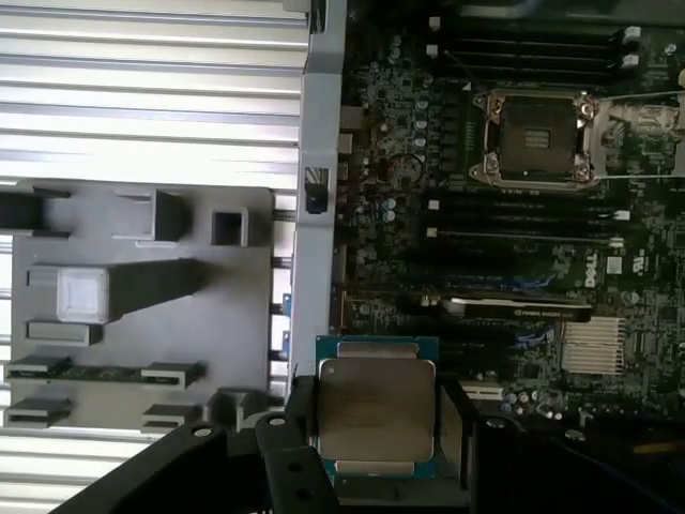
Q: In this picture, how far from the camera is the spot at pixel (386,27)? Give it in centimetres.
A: 32.5 cm
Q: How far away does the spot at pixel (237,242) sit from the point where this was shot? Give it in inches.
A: 13.5 in
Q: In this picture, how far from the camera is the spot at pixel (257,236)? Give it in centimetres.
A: 35.1 cm
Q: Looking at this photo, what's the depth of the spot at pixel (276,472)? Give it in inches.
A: 3.5 in
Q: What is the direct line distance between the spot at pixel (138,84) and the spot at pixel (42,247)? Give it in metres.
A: 0.160 m
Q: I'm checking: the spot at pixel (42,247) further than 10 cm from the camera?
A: yes
